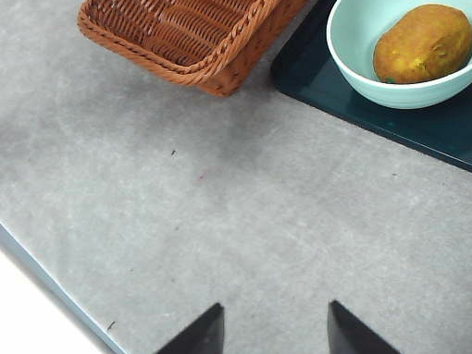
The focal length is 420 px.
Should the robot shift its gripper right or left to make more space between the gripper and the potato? Left
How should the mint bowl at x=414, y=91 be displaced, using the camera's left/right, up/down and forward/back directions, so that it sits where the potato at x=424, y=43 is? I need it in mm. 13 mm right, 38 mm up, 19 mm forward
